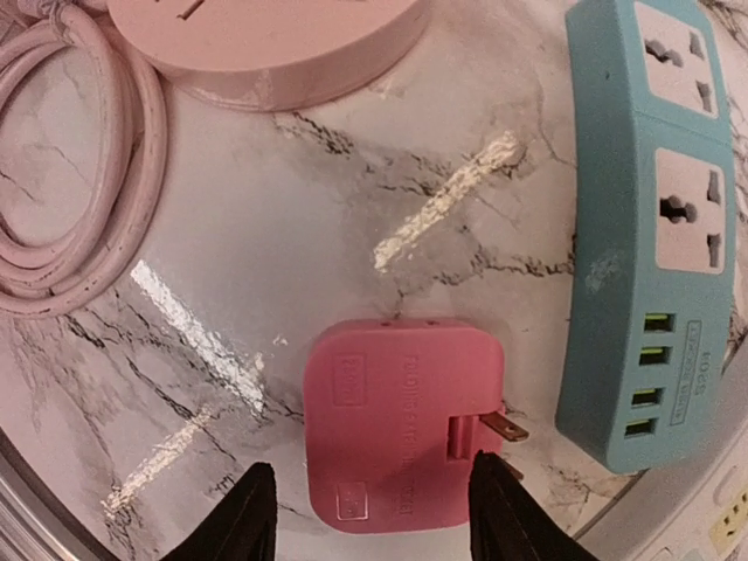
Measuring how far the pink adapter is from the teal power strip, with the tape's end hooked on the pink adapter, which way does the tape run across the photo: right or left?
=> right
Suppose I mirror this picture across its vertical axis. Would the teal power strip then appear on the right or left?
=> left
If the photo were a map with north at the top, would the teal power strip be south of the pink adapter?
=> no
